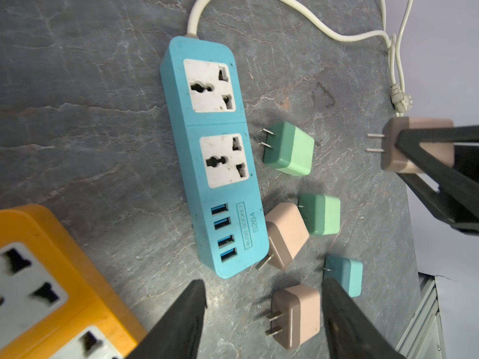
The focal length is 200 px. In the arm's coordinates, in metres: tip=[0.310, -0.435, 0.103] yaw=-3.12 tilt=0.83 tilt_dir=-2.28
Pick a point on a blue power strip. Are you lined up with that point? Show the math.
Blue power strip: pixel (199, 76)
Spot straight below the gripper: (207, 263)
Error right in the image: about -0.013 m
Error up in the image: about 0.120 m
Image right, in the arm's axes = (cos(yaw), sin(yaw)) = (cos(-3.12), sin(-3.12)) = (-1.000, -0.022)
Image up, in the arm's axes = (-sin(yaw), cos(yaw)) = (0.022, -1.000)
Move = error right * image right + error up * image up = -0.013 * (-1.000, -0.022) + 0.120 * (0.022, -1.000) = (0.016, -0.120) m
Goal = tip + move = (0.310, -0.435) + (0.016, -0.120) = (0.326, -0.555) m
Distance to move = sqrt(0.016^2 + (-0.120)^2) = 0.121 m
Lined up (within 0.02 m)? 0.121 >= 0.02, so no
